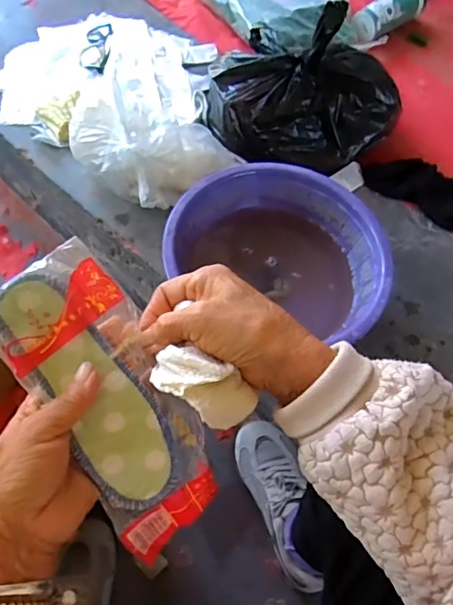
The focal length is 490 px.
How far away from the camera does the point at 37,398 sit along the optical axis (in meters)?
0.31

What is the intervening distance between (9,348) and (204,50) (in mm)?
850

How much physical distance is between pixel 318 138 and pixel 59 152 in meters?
0.42

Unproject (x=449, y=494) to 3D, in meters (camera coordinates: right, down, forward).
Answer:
(0.126, 0.109, 0.273)

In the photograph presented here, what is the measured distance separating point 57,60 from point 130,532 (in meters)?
0.88

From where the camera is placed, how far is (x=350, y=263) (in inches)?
27.89

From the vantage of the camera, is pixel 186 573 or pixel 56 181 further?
pixel 56 181

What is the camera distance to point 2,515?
0.27m

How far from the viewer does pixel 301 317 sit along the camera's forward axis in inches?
28.10

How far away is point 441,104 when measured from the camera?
0.96m

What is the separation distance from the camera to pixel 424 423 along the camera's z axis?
11.67 inches

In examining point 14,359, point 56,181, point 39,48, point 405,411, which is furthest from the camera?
point 39,48

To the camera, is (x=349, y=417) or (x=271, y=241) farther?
(x=271, y=241)

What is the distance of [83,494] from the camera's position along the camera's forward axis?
0.31m

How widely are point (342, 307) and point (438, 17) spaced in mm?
825

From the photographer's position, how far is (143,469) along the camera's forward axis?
0.32 metres

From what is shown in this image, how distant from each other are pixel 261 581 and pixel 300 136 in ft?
2.23

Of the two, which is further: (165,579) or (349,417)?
(165,579)

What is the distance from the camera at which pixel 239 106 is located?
76.2 centimetres

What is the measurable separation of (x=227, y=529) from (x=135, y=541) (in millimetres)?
442

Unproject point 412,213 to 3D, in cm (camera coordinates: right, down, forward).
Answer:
(30.9, -14.7, 81.6)

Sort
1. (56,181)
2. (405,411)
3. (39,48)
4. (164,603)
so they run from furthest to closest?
(39,48) > (56,181) > (164,603) > (405,411)

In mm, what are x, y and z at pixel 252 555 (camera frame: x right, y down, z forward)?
(38, 371, 714)
